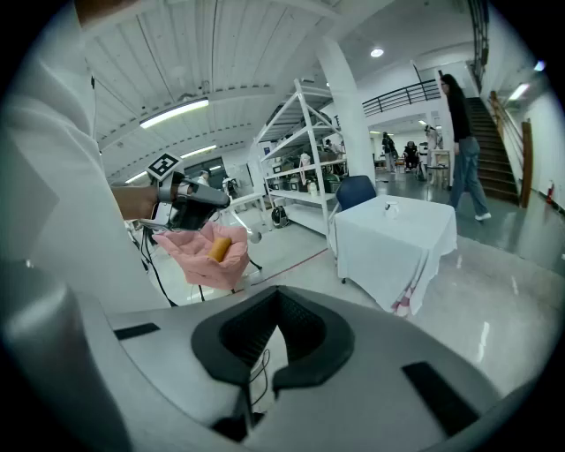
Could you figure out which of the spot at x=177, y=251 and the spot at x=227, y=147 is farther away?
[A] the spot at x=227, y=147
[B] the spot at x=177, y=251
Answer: [A] the spot at x=227, y=147
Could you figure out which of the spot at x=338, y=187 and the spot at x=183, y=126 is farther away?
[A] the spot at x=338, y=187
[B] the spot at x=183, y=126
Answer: [B] the spot at x=183, y=126
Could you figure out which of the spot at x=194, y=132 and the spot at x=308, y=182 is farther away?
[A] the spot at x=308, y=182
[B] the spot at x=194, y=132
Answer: [B] the spot at x=194, y=132
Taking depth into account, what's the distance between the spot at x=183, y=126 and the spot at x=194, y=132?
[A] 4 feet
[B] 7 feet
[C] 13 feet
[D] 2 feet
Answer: [D] 2 feet
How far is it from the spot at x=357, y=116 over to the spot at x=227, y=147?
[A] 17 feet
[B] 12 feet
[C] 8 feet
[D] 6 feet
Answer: [A] 17 feet
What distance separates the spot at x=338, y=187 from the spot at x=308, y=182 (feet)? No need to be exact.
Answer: 2 feet
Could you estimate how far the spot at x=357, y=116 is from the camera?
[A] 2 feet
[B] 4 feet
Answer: [B] 4 feet
